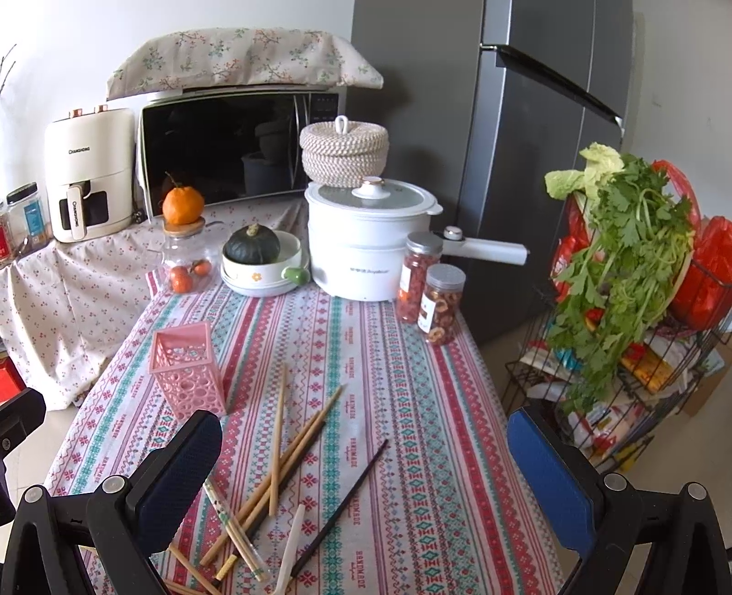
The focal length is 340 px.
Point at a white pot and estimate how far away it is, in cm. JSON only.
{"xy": [359, 230], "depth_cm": 52.8}
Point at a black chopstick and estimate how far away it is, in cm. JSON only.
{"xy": [311, 548], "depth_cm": 26.2}
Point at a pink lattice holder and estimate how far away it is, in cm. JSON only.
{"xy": [184, 368], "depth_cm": 32.0}
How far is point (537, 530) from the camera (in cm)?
27.5
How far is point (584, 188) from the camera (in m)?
0.372
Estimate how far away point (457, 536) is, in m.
0.278
